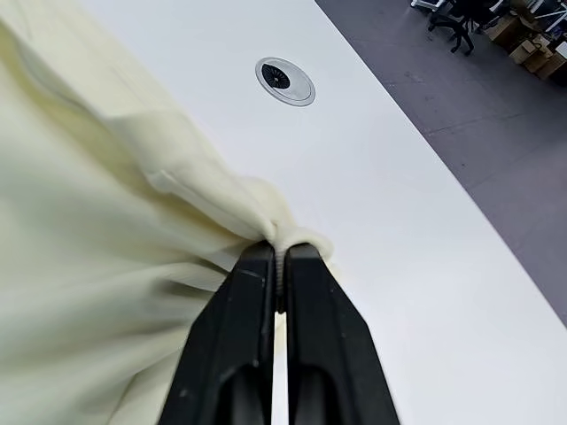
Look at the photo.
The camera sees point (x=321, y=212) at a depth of 7.7 in.
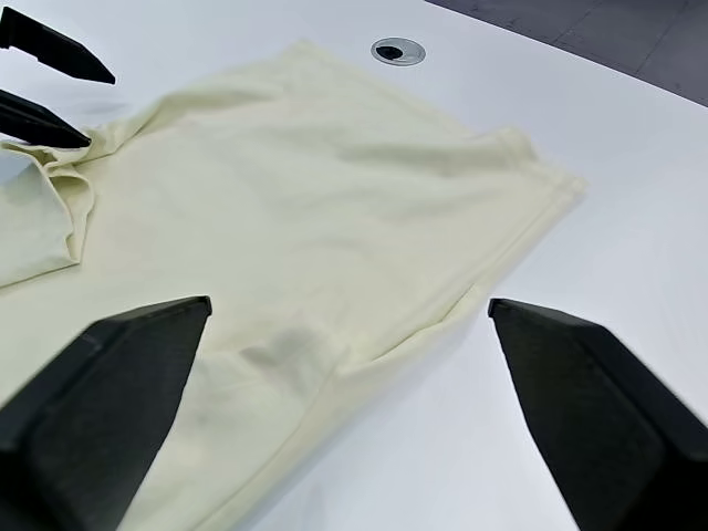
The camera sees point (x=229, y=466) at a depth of 6.0 in.
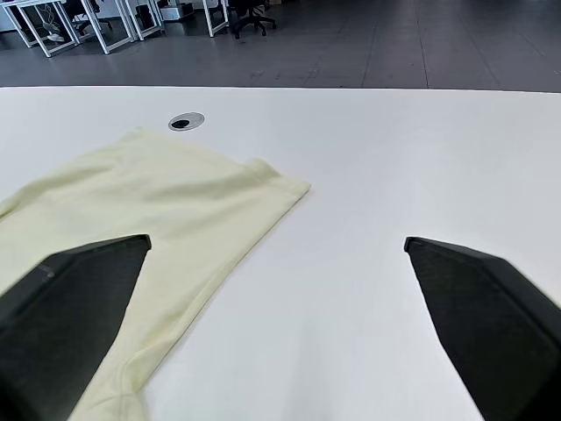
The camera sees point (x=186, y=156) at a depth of 14.4 in.
